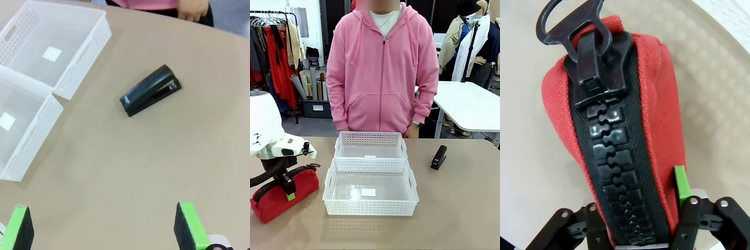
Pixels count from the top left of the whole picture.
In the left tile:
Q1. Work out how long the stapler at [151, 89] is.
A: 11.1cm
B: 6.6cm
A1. A

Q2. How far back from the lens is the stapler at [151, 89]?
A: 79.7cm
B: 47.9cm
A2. B

